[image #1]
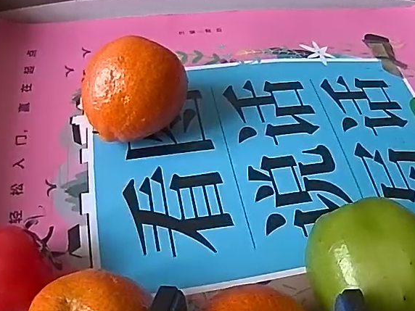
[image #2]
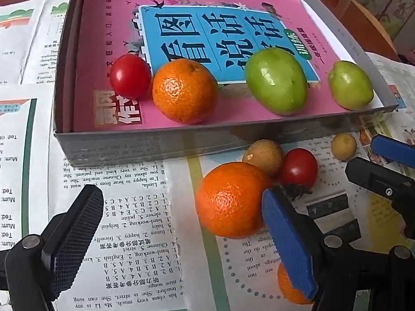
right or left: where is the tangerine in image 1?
left
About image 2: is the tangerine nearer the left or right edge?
right
